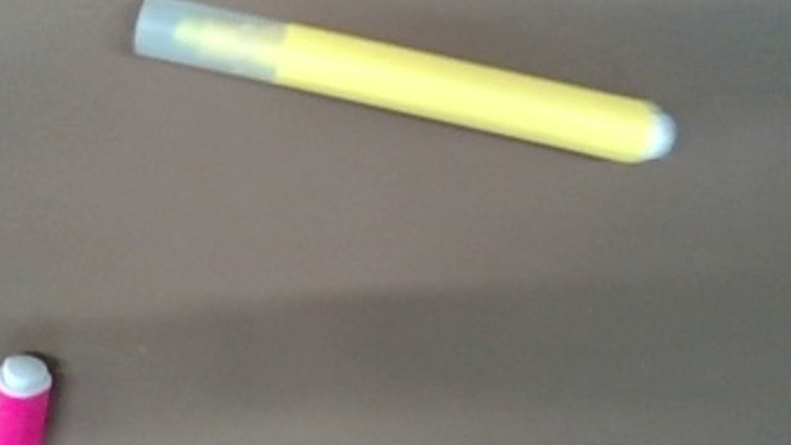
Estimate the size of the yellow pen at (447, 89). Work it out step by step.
Physical size ≈ 13.3 cm
Edge pixels: (136, 21), (673, 140)
Size in pixels = √((673 - 136)² + (140 - 21)²) = 550 px
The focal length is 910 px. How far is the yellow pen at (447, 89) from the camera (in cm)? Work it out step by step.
Depth = focal length · physical size / size in pixels = 910 · 13.3 / 550 = 22.0 cm
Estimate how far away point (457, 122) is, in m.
0.224
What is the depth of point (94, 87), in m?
0.231
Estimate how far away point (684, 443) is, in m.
0.253
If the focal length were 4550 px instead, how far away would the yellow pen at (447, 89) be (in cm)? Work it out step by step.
Depth = focal length · physical size / size in pixels = 4550 · 13.3 / 550 = 110.0 cm
